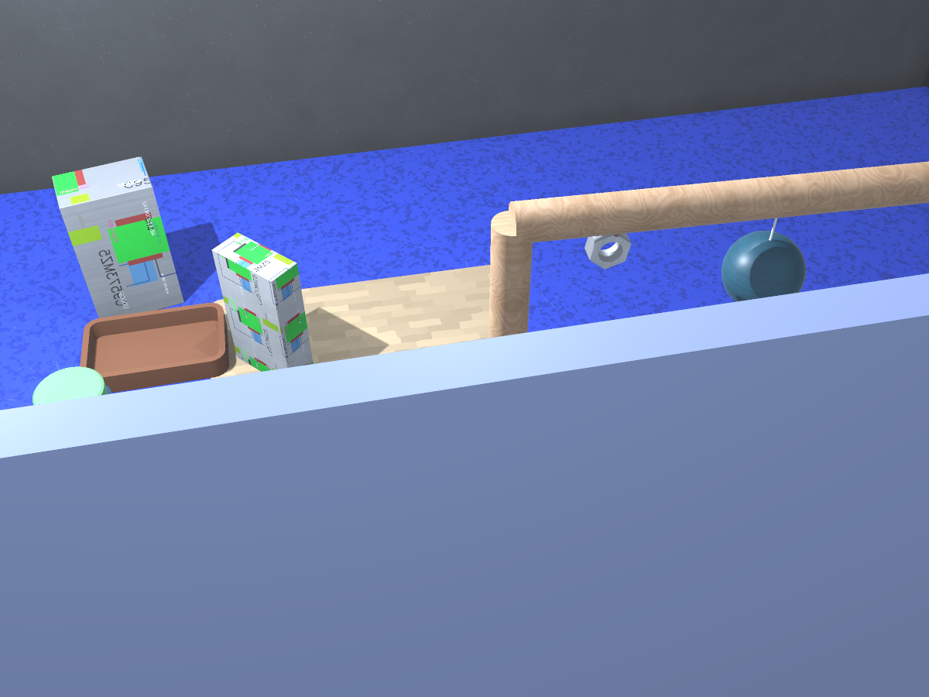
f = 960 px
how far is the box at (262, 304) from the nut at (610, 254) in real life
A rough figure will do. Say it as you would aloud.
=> eighteen inches
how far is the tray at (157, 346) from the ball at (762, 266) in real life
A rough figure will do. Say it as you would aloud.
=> twenty-nine inches
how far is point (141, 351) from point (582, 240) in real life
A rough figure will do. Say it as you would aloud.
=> twenty-two inches
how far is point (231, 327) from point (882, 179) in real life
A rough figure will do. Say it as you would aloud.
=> twenty-eight inches
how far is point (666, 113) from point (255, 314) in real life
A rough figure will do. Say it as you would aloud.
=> thirty-one inches
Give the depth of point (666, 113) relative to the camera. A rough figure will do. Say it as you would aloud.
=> fifty-nine inches
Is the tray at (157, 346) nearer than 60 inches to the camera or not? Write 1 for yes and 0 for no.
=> 1
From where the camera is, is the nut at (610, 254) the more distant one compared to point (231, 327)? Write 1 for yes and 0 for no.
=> 0
